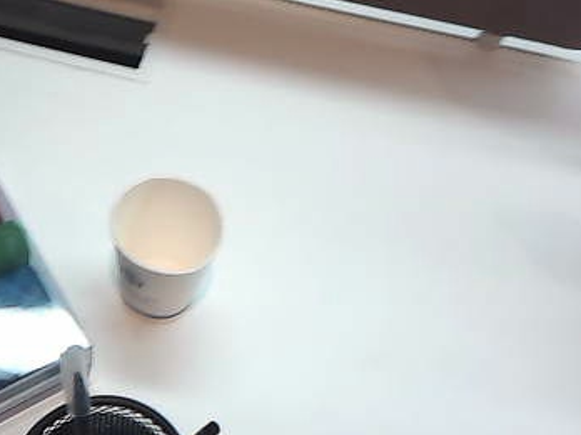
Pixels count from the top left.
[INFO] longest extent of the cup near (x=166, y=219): 93 mm
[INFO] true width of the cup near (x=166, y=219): 63 mm
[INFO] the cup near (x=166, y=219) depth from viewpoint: 489 mm
